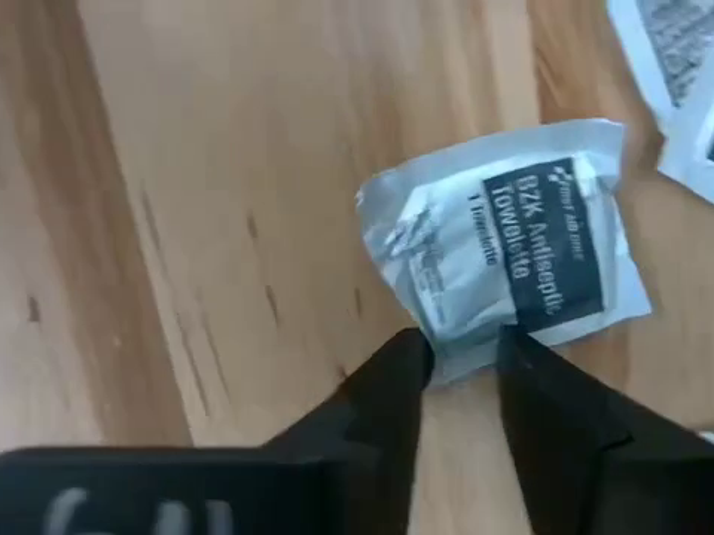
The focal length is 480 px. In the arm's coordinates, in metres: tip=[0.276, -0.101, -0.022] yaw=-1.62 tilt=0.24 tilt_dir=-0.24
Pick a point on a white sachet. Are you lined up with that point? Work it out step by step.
White sachet: at (509, 244)
Spot straight below the gripper: (467, 355)
Offset right in the picture ≈ 0.006 m
Offset up in the picture ≈ 0.026 m
Picture right, in the arm's axes = (cos(yaw), sin(yaw)) = (cos(-1.62), sin(-1.62)) = (-0.049, -0.999)
Picture up, in the arm's axes = (-sin(yaw), cos(yaw)) = (0.999, -0.049)
Move = offset right × picture right + offset up × picture up = 0.006 × (-0.049, -0.999) + 0.026 × (0.999, -0.049) = (0.026, -0.007) m
Goal = tip + move = (0.276, -0.101) + (0.026, -0.007) = (0.302, -0.108) m
Distance to move = √(0.026² + (-0.007)²) = 0.027 m
Lined up (within 0.02 m)? 0.027 ≥ 0.02, so no
